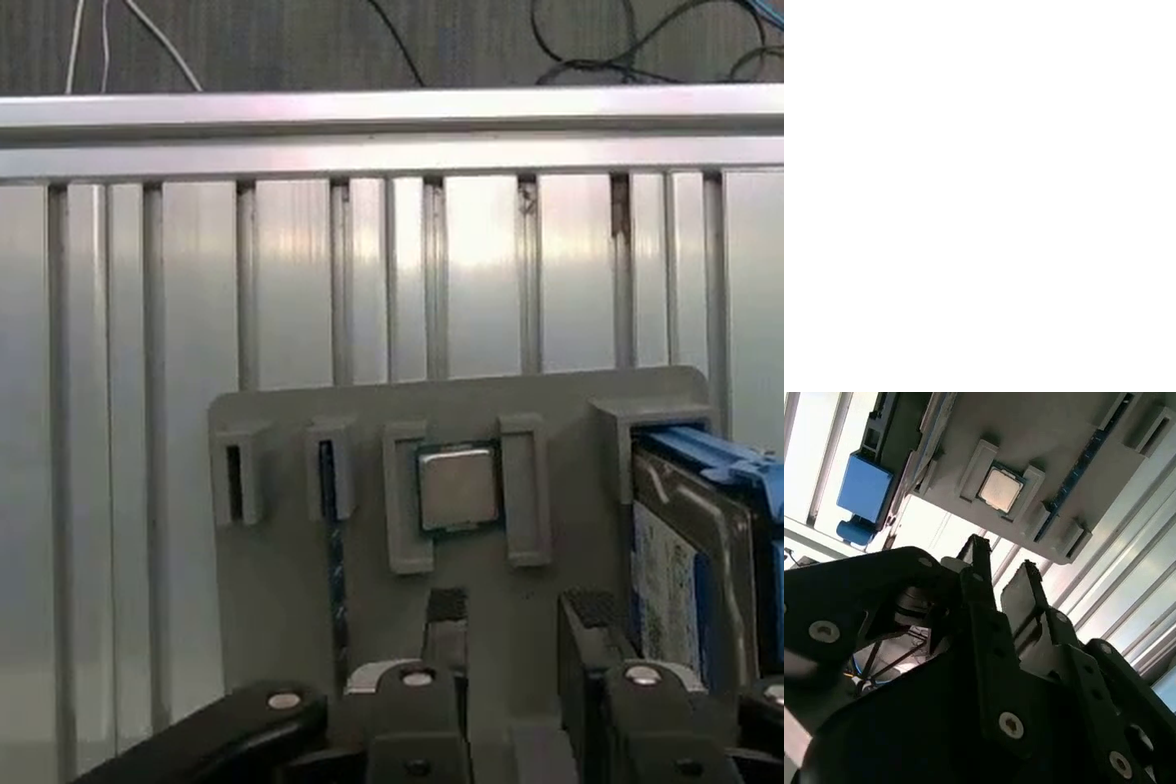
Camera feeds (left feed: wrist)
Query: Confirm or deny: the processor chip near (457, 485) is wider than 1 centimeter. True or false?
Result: True.
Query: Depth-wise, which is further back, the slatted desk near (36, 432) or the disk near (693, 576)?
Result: The slatted desk.
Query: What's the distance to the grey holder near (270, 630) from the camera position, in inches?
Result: ~13 inches.
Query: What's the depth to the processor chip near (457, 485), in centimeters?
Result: ~31 centimeters.
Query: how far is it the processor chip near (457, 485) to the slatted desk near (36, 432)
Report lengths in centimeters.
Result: ~18 centimeters.
